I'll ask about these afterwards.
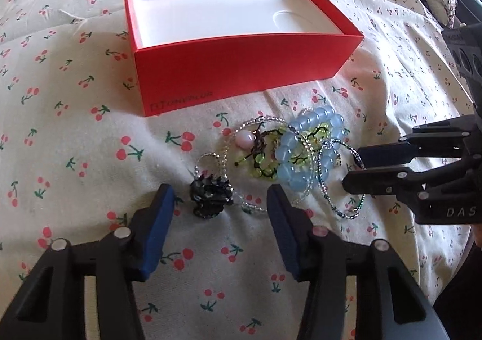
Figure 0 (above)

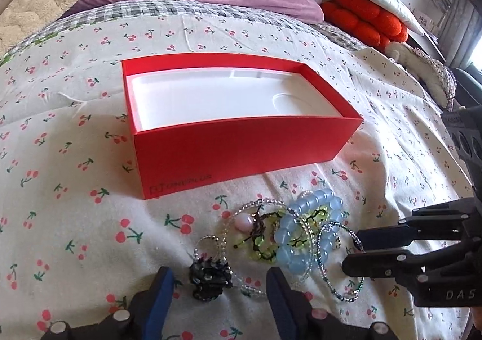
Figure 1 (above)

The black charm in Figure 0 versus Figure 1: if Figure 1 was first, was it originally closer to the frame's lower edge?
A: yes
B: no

A

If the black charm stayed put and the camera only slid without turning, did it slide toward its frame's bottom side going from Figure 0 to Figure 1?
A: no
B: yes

A

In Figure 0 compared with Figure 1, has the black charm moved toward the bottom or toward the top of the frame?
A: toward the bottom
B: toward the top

B

